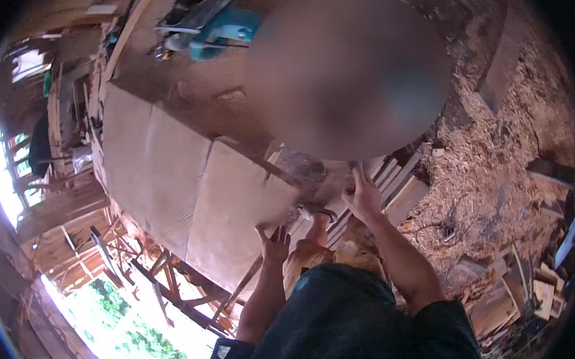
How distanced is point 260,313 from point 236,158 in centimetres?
39.9

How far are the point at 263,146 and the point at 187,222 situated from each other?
0.474 m

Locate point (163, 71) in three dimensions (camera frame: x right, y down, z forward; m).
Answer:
(-0.437, -0.395, 0.552)

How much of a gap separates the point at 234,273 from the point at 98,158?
2.519 m

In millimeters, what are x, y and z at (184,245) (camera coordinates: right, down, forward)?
(-488, 312, 838)

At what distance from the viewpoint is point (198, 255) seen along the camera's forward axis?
814mm

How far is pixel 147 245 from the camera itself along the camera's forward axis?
2800 millimetres

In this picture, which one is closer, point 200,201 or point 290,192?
point 290,192

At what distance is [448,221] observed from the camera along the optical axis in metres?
1.289

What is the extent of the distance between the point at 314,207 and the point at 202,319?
142.0 centimetres

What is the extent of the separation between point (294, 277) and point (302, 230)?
79.3cm

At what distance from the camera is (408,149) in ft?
3.757

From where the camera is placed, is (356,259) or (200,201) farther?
(200,201)

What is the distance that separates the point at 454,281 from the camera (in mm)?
1488

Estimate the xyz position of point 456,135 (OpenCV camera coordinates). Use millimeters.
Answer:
(1205, -331, 1040)

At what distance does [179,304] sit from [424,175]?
7.511 feet

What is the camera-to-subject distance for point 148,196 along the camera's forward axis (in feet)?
2.525

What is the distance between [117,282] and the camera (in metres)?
2.172

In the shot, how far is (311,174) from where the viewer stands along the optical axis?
4.682ft

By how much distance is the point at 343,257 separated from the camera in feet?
1.671
